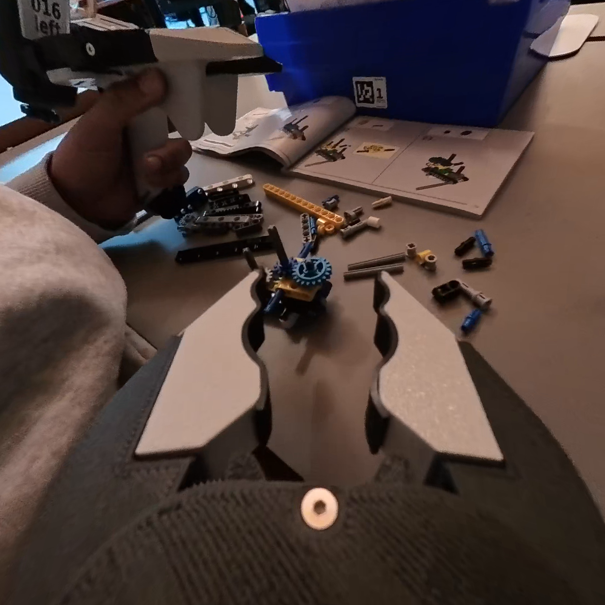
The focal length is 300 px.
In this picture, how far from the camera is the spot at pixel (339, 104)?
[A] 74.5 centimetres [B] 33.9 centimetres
[B]
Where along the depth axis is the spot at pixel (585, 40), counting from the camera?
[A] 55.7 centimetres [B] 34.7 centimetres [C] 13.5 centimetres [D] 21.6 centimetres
[B]
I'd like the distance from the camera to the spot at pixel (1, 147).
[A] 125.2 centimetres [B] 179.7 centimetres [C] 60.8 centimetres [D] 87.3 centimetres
[C]
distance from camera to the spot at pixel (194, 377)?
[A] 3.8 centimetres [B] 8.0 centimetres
[B]
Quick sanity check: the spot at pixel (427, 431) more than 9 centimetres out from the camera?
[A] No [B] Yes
[A]
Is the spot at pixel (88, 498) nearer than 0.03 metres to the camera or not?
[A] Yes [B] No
[B]
